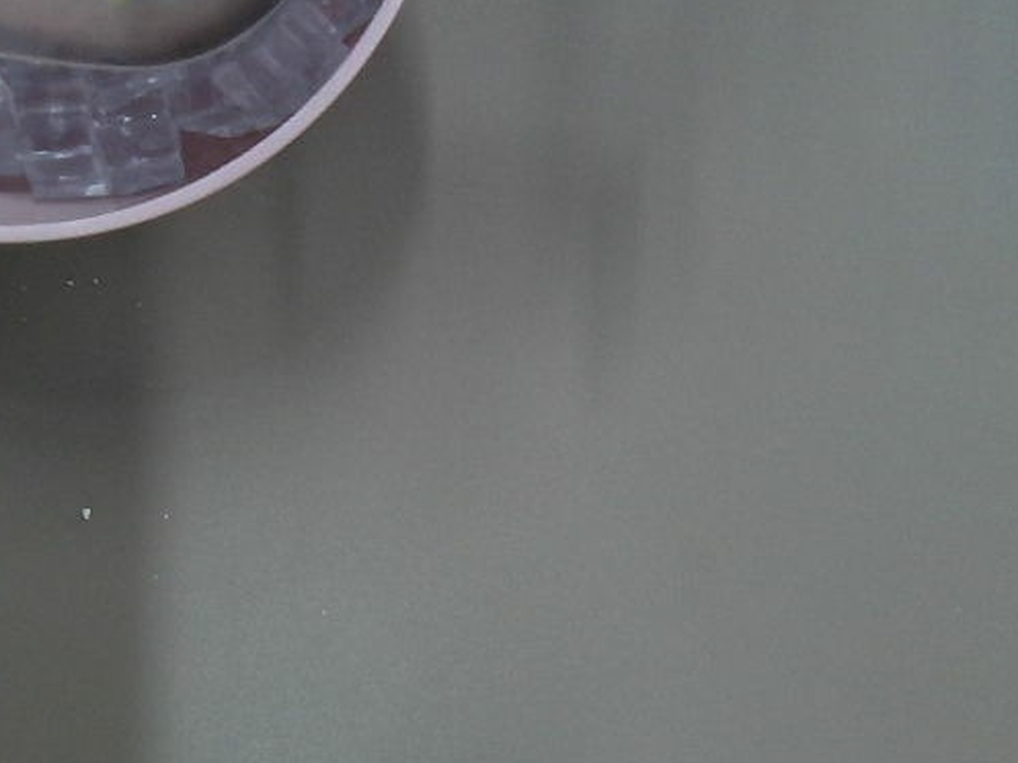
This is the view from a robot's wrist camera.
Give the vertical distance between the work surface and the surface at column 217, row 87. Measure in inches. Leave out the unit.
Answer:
2.5
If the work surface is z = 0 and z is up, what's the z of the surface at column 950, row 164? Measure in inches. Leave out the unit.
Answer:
0.0
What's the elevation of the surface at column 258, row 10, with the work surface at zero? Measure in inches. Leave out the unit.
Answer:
3.4
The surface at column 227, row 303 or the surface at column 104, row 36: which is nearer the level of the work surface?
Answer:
surface at column 227, row 303
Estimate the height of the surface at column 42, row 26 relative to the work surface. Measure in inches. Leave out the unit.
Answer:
3.3
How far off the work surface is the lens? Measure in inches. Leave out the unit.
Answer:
12.2
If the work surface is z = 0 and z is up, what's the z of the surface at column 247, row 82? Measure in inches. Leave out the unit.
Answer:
2.6
